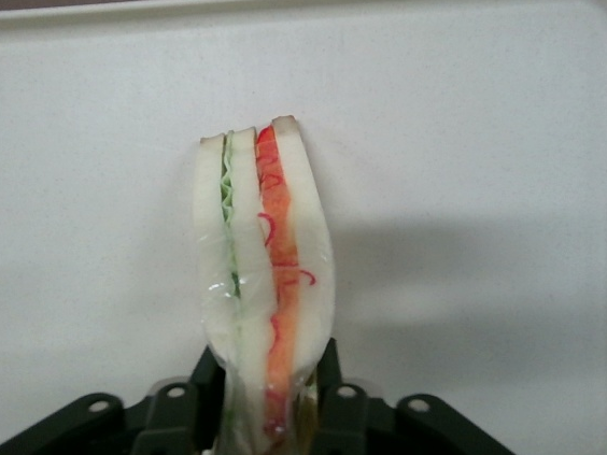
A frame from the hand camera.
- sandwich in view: Yes.
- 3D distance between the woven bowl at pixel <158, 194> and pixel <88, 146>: Not in view.
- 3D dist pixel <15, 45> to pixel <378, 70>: 17.1 cm.
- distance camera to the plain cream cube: Plain cream cube not visible.
